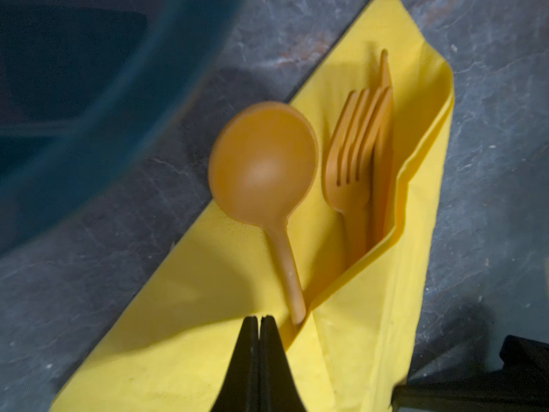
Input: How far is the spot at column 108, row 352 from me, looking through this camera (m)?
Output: ~0.092 m
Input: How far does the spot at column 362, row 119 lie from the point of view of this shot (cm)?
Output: ~9.5 cm
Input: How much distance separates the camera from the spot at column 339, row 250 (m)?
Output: ~0.111 m
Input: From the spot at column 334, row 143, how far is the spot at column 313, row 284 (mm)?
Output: ~61 mm
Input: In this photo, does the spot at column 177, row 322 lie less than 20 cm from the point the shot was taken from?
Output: Yes
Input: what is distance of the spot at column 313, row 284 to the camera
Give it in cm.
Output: ~11.1 cm
